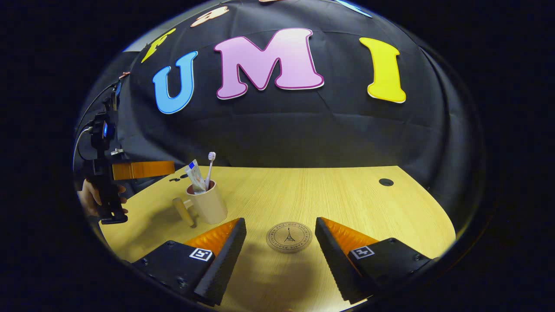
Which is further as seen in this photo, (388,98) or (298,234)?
(388,98)

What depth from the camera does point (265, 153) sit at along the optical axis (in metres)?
0.556

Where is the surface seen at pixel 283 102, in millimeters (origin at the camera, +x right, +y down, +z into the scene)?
(18, -209, 418)

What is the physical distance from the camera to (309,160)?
0.535m

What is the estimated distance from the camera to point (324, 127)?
44.4 cm

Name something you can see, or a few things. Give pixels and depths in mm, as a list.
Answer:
- coaster (289, 237): 247 mm
- cup (208, 201): 279 mm

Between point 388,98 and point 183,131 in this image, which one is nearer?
point 388,98

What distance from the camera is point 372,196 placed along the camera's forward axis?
0.320m

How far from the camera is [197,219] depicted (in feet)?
1.012

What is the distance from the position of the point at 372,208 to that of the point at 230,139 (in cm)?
56.5

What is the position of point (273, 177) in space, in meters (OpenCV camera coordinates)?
(-0.018, 0.077, 0.521)

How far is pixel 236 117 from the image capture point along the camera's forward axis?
475mm

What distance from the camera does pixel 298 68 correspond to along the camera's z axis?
0.346 meters

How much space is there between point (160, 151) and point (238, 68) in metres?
0.760

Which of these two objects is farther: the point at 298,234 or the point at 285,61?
the point at 285,61

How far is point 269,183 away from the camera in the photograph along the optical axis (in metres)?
0.481

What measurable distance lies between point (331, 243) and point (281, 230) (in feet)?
0.689

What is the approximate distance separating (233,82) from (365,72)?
0.451 m
